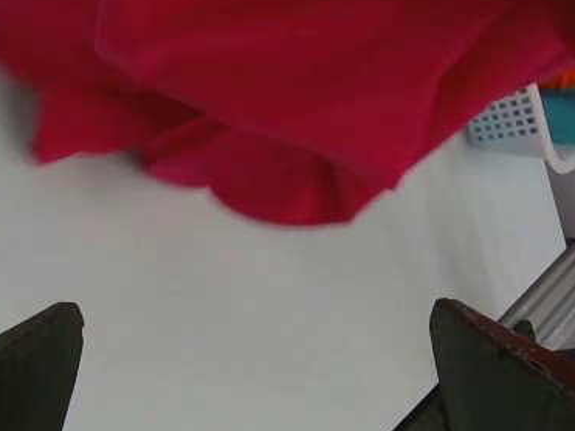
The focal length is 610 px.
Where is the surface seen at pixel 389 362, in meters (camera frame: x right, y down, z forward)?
(0.097, 0.139, 0.575)

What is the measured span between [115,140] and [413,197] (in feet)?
1.127

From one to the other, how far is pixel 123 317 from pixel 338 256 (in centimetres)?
21.4

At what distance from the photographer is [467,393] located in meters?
0.126

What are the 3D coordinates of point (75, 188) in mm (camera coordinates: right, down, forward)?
(-135, -17, 381)

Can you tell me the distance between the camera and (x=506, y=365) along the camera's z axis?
0.106m

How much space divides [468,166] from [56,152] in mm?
484

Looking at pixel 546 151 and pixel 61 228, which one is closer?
pixel 61 228

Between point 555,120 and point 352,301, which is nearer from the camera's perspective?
point 352,301

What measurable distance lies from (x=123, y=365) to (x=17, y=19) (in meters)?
0.220

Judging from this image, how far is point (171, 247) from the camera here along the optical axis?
0.425 m

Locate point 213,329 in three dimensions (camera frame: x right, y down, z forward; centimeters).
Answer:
(-5.5, 8.4, 44.1)

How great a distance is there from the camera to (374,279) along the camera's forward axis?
0.570 meters

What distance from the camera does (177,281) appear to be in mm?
425

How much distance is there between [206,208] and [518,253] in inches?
18.33

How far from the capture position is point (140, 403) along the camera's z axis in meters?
0.395

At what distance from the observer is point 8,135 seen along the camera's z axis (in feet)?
1.170

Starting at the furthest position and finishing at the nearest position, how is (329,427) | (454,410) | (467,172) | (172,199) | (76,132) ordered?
(467,172)
(329,427)
(172,199)
(76,132)
(454,410)

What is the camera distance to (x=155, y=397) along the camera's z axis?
1.325 ft

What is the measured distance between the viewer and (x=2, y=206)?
35.0cm

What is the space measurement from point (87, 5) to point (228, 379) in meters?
0.271

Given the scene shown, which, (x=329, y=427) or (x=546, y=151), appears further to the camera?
(x=546, y=151)

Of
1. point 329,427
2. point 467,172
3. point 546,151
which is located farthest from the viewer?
point 467,172
